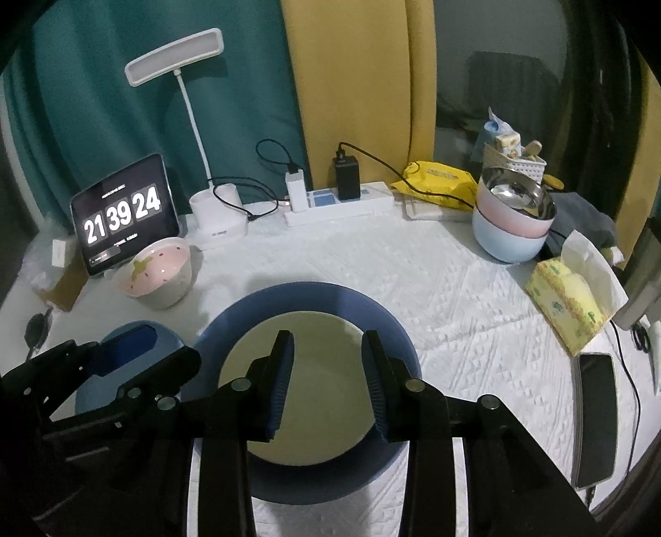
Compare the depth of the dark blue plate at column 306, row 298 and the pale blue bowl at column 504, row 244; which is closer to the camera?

The dark blue plate

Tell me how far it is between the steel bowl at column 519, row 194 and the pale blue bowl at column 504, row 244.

90 millimeters

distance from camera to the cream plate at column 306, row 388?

158 millimeters

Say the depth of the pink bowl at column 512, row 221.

234 millimeters

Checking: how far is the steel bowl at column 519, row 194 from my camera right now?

273 millimeters

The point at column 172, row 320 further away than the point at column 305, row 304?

Yes

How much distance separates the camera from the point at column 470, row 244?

340 millimeters

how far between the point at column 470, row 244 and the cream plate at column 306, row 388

316 millimeters

